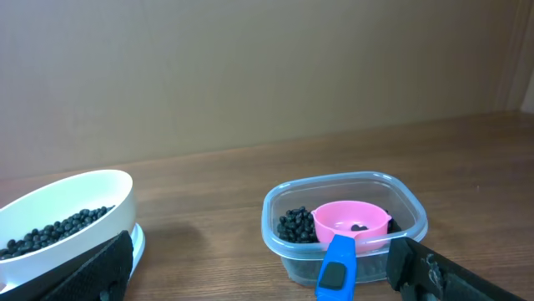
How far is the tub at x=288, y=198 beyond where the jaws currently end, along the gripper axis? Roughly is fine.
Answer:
It's 0.21 metres.
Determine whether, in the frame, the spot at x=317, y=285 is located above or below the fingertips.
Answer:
In the frame, the spot at x=317, y=285 is below the fingertips.
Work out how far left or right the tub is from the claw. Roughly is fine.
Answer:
0.03 metres right to line up with the tub.
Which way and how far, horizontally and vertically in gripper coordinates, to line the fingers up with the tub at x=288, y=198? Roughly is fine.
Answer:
Move 0.03 metres right and 0.12 metres down.
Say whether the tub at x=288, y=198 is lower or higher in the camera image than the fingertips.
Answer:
The tub at x=288, y=198 is higher in the camera image.
